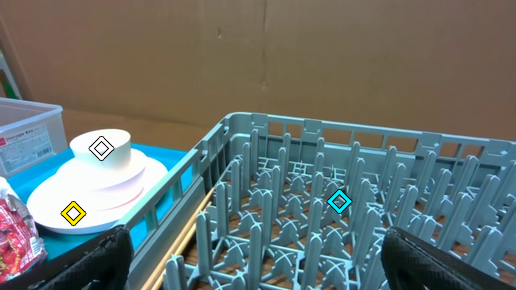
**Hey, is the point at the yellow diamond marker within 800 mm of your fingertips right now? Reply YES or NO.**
YES

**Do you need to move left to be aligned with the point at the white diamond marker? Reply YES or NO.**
YES

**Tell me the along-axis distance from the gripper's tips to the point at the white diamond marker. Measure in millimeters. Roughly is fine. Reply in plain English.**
In the pointing direction, the distance still to close between the jaws and the point at the white diamond marker is 239 mm.

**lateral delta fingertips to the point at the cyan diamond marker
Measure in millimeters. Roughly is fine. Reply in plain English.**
Centering the tool tip on the point at the cyan diamond marker calls for a sideways translation of 124 mm right.

